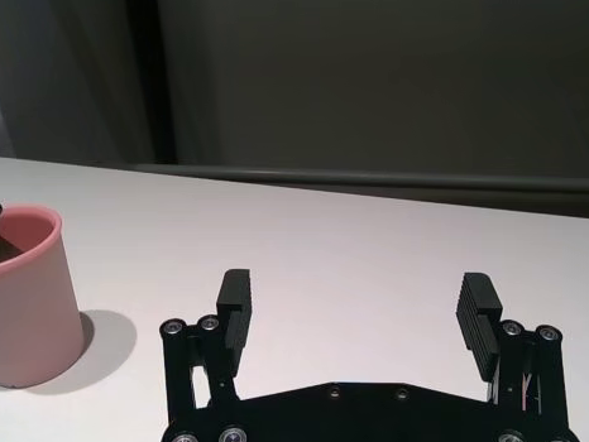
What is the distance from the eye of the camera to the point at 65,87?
0.739m

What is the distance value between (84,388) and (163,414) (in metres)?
0.052

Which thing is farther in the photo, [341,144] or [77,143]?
[341,144]

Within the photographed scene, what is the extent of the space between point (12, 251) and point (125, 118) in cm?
67.8

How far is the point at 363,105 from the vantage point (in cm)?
89.7

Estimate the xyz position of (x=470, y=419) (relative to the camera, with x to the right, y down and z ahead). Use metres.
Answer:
(0.038, 0.043, 0.105)

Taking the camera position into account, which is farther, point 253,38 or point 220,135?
point 220,135

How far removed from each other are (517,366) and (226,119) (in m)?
0.878

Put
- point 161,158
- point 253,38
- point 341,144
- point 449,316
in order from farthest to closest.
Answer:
point 161,158 → point 341,144 → point 253,38 → point 449,316

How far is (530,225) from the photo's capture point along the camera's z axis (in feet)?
1.344

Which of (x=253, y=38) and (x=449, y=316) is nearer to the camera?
(x=449, y=316)

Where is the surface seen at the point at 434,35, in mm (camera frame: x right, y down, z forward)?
(233, -309, 818)

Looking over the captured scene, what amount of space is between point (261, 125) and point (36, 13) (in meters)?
0.404

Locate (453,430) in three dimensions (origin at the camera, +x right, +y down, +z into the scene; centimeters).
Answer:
(3.4, 4.4, 10.3)

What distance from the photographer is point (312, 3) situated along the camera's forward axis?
822 mm

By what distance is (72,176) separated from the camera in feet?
1.714

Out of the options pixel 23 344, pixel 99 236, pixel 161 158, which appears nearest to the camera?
pixel 23 344

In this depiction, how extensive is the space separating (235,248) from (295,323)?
0.101 metres

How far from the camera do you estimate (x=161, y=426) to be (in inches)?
10.09

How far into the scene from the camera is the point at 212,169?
2.603 feet

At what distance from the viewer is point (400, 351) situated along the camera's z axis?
0.959 feet

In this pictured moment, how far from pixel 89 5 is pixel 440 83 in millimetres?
585

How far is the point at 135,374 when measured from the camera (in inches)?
11.28
